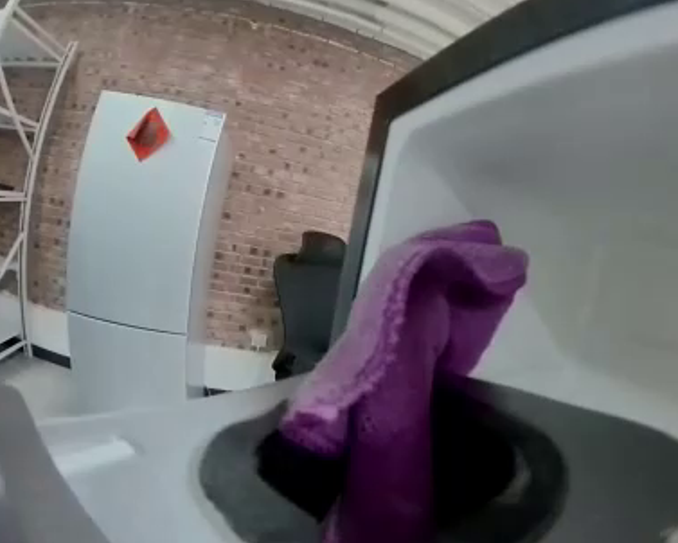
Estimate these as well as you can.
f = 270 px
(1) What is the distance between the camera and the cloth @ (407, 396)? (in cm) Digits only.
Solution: 7.8
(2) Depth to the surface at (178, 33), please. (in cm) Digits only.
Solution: 115.5
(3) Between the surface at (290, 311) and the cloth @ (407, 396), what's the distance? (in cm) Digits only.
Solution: 124.7
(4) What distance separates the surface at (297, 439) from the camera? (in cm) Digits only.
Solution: 7.1
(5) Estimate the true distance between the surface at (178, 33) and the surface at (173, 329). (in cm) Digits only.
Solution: 161.9
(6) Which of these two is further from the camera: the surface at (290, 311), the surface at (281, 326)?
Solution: surface at (281, 326)
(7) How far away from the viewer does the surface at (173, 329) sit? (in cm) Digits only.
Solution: 95.0
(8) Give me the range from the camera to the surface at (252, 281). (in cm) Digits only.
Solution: 153.9
